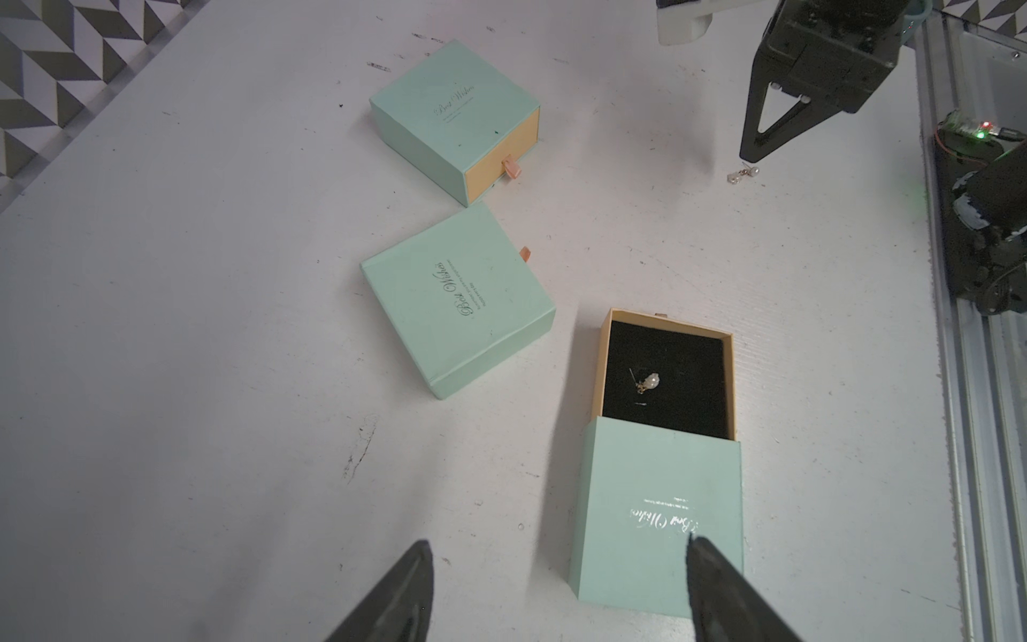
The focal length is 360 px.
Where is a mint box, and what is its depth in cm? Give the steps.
Position in the image: (454, 116)
Edge pixels: (403, 75), (506, 157)
Span in pixels = √((506 − 403)² + (157 − 75)²) = 132 px
Real span ≈ 9.5 cm
Distance from the camera = focal length × real span ÷ span in pixels = 360 × 9.5 ÷ 132 = 25.9 cm
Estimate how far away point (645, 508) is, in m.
0.20
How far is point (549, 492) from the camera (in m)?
0.23
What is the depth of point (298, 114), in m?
0.29
